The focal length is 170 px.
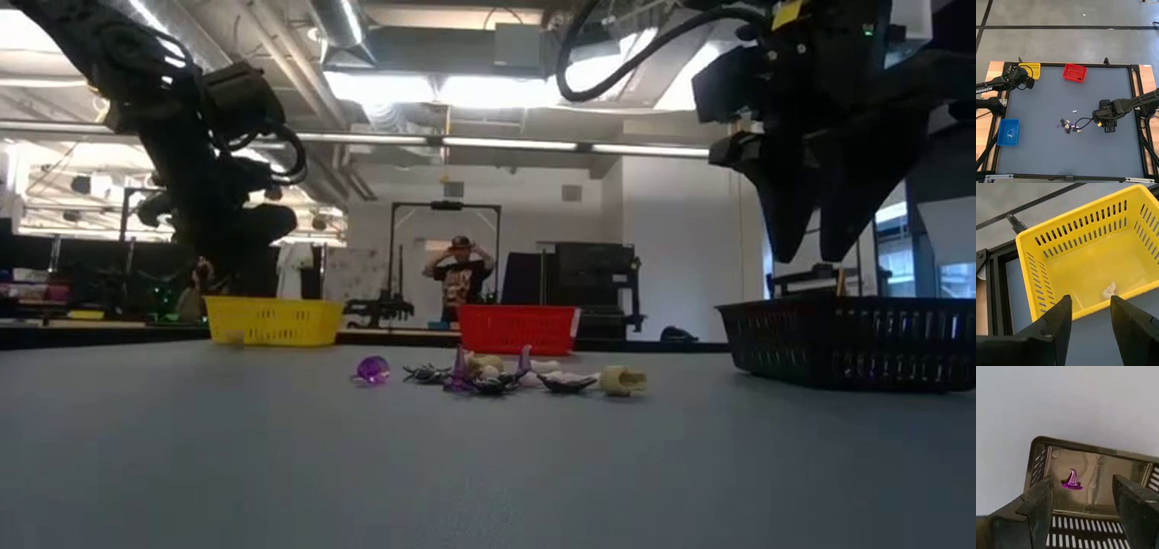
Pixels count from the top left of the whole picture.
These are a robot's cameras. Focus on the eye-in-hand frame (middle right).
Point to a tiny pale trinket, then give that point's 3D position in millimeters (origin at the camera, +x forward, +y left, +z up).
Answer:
[1110,291], at (193, -51, -19)

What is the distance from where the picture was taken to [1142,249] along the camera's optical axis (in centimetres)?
20.4

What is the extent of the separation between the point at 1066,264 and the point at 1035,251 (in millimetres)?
45

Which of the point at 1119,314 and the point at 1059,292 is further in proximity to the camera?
the point at 1059,292

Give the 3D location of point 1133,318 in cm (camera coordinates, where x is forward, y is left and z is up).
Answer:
(7.2, -2.9, -1.9)

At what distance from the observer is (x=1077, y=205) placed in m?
1.403

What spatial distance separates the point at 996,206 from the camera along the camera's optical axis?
164.8cm

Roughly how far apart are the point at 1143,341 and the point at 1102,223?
0.171 m

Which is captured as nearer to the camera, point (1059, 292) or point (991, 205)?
point (1059, 292)

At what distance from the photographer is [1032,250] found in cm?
20.2

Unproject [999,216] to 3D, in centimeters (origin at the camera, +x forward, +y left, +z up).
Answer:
(157.6, 64.9, 55.3)

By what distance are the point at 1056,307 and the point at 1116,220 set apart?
0.537 feet

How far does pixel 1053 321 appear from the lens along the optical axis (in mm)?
70

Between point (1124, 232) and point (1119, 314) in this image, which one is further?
point (1124, 232)

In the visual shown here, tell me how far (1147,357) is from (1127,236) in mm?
186

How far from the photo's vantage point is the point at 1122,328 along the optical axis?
0.272ft

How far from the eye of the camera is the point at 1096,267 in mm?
213

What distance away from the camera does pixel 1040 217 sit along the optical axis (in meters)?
1.438
